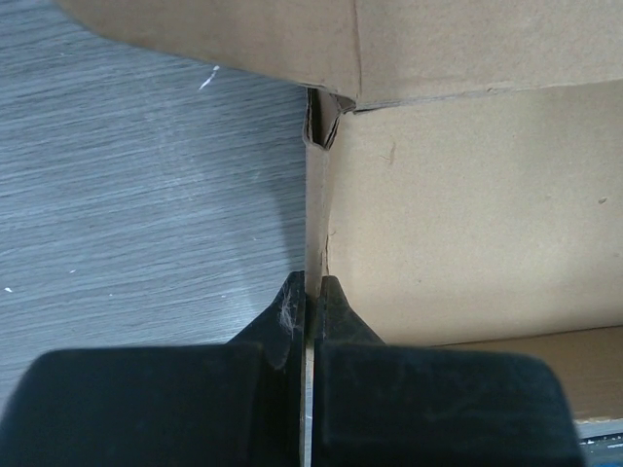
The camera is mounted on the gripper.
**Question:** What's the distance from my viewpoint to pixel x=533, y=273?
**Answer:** Close to 21.0 centimeters.

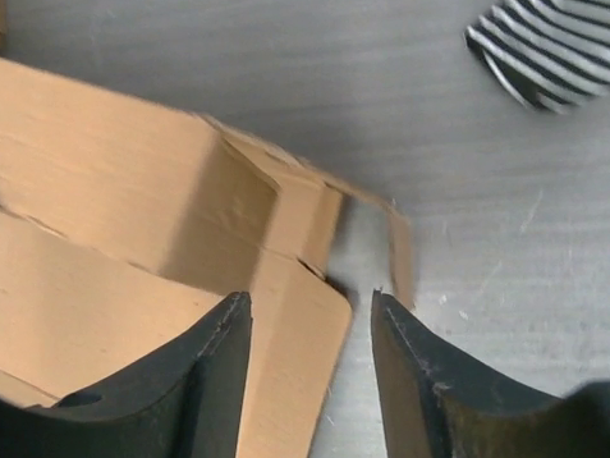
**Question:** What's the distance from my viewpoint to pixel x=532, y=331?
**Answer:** Close to 32.8 centimeters.

